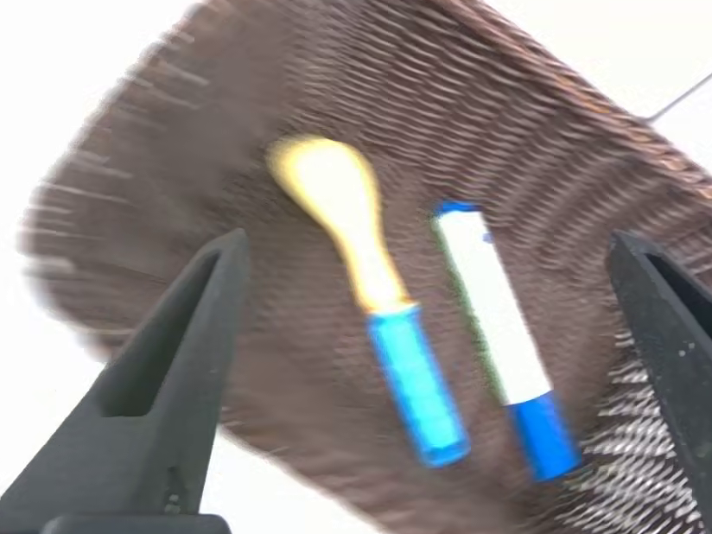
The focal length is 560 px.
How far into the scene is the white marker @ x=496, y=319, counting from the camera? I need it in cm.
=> 30.8 cm
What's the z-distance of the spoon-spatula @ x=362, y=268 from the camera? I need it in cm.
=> 30.1 cm
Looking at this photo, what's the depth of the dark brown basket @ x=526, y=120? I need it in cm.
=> 26.6 cm
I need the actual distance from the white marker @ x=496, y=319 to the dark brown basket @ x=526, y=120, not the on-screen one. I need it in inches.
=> 4.3 in
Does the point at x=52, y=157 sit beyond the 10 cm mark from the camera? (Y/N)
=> Y
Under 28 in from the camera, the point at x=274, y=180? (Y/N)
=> Y
